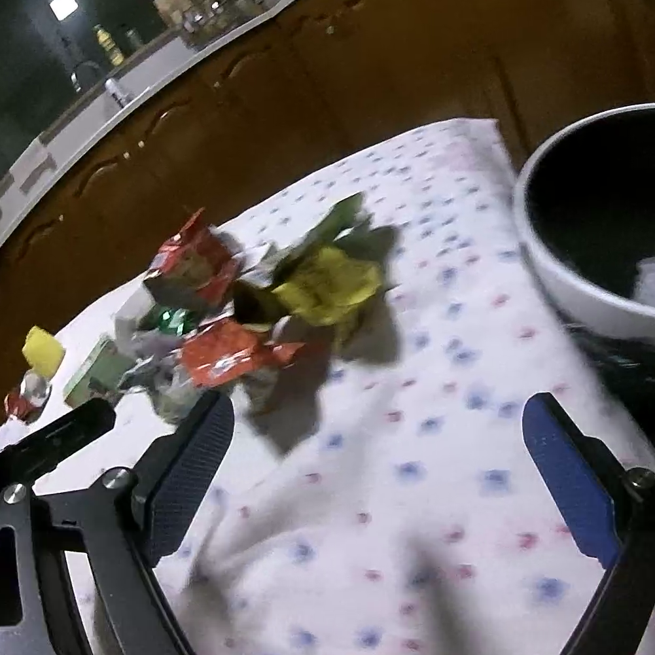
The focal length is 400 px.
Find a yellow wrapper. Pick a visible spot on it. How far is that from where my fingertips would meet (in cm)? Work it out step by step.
Where the fingertips would meet: at (378, 396), depth ~ 12.9 cm
Yellow wrapper: at (328, 288), depth ~ 22.6 cm
Forward = object depth - fingertip depth = 22.6 - 12.9 = 9.7 cm
Right of the fingertips ~ -2.8 cm
Down from the fingertips ~ -3.5 cm
Distance = sqrt(forward**2 + right**2 + down**2) = sqrt(9.7**2 + (-2.8)**2 + (-3.5)**2) = 10.7 cm
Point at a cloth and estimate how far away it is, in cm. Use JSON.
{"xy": [397, 545], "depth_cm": 14.4}
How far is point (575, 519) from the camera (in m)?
0.076
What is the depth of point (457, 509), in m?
0.144
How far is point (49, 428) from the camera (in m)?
0.137
